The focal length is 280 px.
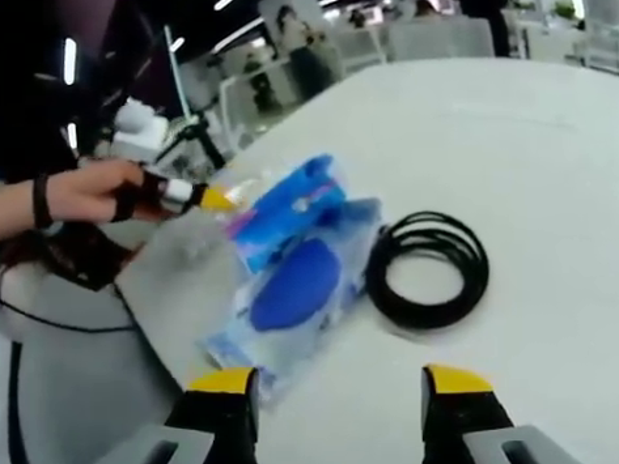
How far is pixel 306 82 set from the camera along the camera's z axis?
3.250m

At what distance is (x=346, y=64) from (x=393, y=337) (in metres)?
3.128

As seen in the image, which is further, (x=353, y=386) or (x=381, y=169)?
(x=381, y=169)

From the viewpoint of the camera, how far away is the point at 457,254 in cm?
21.5

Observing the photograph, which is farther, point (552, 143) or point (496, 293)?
point (552, 143)

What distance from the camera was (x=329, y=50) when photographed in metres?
3.037

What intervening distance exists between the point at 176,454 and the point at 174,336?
0.917 ft

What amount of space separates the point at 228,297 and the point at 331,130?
407mm

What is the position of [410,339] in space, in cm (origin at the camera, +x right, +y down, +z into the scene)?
(7.4, 8.0, 18.6)

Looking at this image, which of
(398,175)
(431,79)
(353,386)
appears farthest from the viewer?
(431,79)

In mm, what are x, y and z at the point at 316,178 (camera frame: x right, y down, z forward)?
(6, -55, 278)

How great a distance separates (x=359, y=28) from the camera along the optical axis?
90.49 inches

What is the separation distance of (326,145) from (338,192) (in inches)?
9.44

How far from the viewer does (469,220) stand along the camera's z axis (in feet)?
0.797

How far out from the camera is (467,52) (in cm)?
75.5

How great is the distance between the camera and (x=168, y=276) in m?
0.391

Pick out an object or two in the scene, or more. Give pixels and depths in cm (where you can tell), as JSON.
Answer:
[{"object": "blue pack", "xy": [292, 265], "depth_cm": 27.9}, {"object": "coiled black cable", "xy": [428, 268]}]

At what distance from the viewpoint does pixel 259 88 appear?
13.252ft
